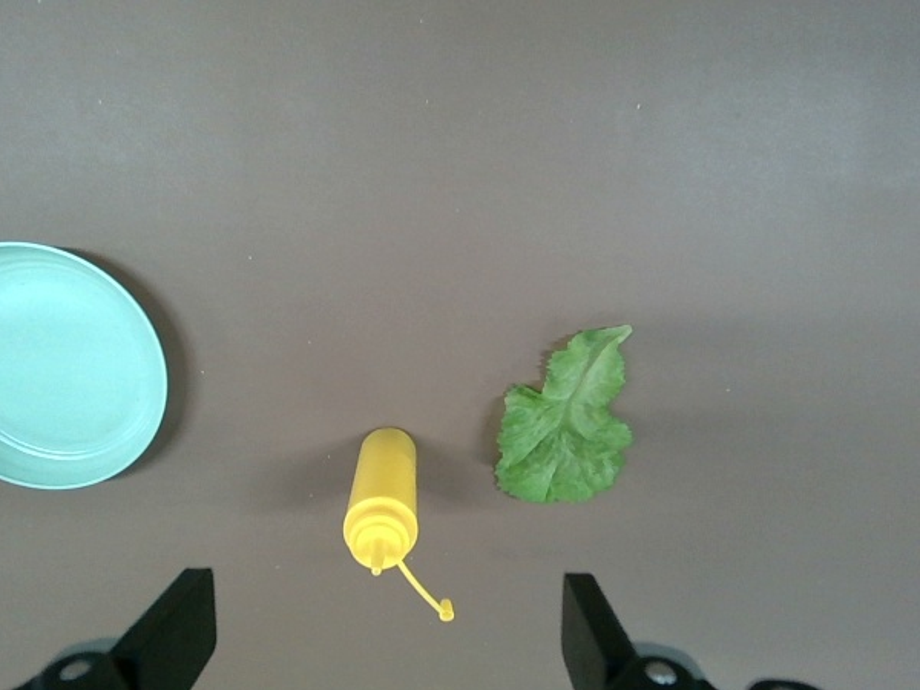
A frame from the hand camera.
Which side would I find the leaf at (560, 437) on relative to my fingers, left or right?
right
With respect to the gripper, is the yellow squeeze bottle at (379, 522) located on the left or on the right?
left
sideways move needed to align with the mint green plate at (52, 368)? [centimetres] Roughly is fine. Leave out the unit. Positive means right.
-29
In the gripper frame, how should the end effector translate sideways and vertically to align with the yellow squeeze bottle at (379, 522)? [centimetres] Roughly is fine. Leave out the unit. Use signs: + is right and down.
(-2, 6)
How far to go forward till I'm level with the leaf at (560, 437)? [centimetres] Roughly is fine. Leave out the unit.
33
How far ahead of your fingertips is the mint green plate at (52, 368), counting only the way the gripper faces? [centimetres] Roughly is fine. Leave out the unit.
32
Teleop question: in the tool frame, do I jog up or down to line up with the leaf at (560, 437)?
down
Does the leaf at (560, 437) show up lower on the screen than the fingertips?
no
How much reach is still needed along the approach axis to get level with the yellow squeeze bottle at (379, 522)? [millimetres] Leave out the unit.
197
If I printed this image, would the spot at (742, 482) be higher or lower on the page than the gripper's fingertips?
higher
